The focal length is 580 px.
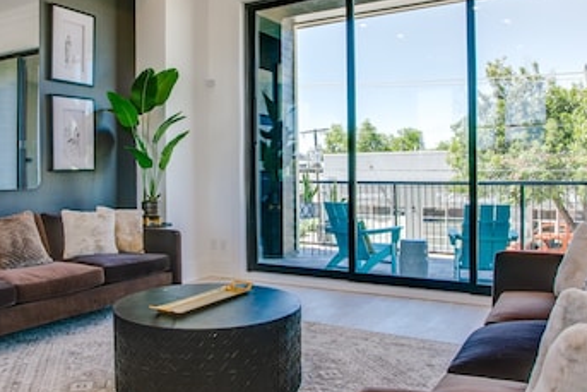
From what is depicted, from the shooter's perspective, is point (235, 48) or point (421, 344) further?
point (235, 48)

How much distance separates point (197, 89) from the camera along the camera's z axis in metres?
6.04

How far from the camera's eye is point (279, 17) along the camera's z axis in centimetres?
596

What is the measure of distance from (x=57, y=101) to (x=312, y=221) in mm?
2744

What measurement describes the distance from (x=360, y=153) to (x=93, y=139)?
259cm

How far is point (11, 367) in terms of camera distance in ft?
10.8

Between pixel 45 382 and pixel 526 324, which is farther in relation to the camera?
pixel 45 382

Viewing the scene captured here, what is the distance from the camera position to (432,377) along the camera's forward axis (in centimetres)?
319

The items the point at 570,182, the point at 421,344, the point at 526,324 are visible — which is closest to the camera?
the point at 526,324

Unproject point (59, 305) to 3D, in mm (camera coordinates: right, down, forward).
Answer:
(-1601, 744, 3850)

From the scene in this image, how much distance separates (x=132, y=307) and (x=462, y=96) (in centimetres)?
342

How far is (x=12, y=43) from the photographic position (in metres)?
4.63

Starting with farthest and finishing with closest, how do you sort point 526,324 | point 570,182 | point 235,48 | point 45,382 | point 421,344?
point 235,48
point 570,182
point 421,344
point 45,382
point 526,324

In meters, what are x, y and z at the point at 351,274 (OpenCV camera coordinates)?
(0.54, 0.74, 5.53)

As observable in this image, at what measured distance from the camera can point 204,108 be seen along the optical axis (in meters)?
6.06

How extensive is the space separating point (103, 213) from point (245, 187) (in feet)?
5.24

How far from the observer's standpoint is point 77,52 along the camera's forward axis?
17.2 feet

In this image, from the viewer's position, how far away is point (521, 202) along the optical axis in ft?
16.3

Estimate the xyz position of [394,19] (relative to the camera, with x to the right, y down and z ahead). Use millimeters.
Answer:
(932, -1650, 5392)

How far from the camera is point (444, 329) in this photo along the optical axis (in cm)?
415

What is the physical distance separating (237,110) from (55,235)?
2224mm

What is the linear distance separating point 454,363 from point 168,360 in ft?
4.03
